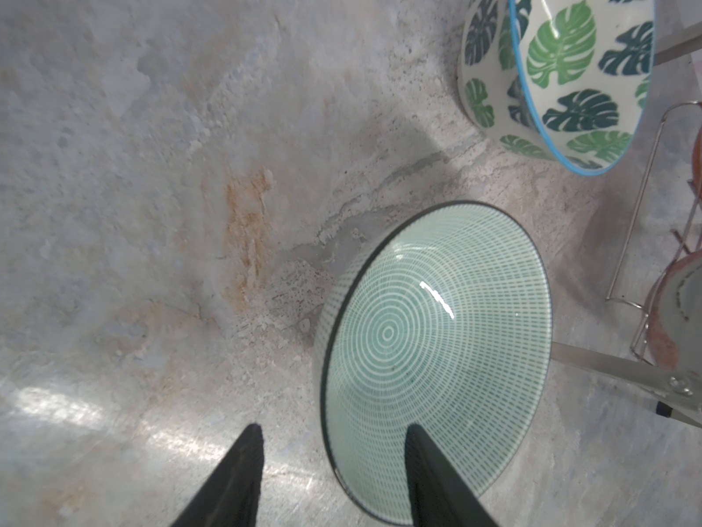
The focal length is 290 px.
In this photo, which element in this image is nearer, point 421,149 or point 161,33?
point 161,33

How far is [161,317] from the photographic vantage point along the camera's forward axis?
0.112 metres

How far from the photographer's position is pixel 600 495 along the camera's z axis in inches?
12.88

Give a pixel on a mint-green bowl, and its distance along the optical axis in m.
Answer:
[433,328], 0.165 m

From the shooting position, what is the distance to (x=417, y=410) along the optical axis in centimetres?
15.3

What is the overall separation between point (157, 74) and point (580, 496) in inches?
18.13

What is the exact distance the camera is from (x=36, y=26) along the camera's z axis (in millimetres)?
89

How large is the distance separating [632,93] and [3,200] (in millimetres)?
287

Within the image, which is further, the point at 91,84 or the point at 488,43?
the point at 488,43

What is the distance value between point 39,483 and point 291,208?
131 mm

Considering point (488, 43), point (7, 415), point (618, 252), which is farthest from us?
point (618, 252)

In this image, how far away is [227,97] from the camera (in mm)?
117

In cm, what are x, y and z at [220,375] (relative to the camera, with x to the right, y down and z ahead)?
(-5.7, 4.5, 12.4)

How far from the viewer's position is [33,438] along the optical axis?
96 millimetres

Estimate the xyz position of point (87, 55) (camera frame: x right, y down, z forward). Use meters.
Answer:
(-0.088, -0.065, 0.096)

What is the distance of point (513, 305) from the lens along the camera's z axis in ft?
0.469

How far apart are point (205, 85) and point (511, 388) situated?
184 millimetres

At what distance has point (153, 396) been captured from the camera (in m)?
0.112

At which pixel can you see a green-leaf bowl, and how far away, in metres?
(562,77), 0.191 metres
